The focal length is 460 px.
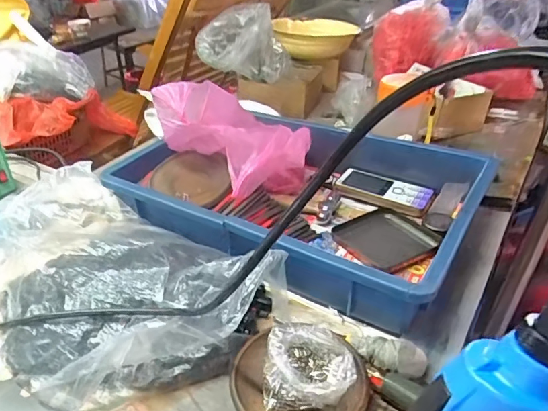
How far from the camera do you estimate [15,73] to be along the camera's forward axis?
2.870ft

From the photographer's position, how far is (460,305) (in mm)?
499

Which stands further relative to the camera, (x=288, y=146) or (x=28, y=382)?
(x=288, y=146)

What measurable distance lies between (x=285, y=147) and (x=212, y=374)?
0.286 meters

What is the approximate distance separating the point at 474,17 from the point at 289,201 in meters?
0.476

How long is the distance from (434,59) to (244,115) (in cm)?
44.9

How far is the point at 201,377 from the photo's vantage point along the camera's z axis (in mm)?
409

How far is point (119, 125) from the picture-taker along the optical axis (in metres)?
1.094

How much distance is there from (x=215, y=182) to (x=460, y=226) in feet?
0.946

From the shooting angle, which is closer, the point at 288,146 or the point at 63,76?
the point at 288,146

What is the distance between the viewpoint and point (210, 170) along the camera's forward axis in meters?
0.616

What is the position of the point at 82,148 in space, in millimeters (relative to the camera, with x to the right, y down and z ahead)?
(-466, -138, 1060)

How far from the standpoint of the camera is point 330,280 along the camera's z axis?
45.6cm

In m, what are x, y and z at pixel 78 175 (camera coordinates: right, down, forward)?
(-0.264, -0.041, 0.589)

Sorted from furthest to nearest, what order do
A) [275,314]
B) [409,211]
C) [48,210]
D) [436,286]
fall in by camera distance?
[409,211]
[48,210]
[275,314]
[436,286]

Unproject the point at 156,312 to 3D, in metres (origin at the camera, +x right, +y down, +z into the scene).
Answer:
(-0.111, 0.101, 0.412)

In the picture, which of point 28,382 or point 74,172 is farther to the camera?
point 74,172

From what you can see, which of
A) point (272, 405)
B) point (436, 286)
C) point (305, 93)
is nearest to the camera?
point (272, 405)

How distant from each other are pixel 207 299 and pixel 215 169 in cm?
22.3

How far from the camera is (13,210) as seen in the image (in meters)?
0.546

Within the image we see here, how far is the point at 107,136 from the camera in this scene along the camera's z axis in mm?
1094

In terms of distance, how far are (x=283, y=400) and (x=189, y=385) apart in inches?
3.51

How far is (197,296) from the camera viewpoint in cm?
44.4
